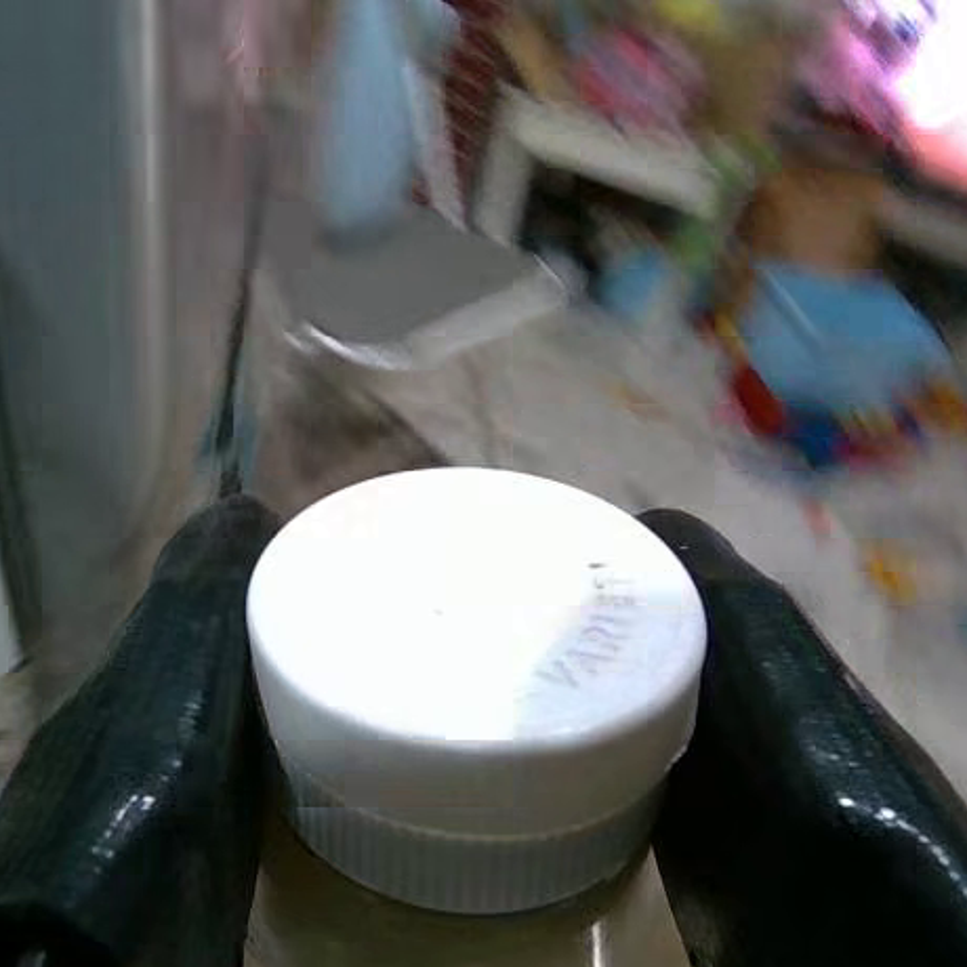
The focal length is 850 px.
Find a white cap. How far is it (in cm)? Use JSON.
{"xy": [478, 642], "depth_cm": 6.4}
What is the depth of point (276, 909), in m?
0.075
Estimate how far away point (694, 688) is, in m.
0.064
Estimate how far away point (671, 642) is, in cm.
6.4
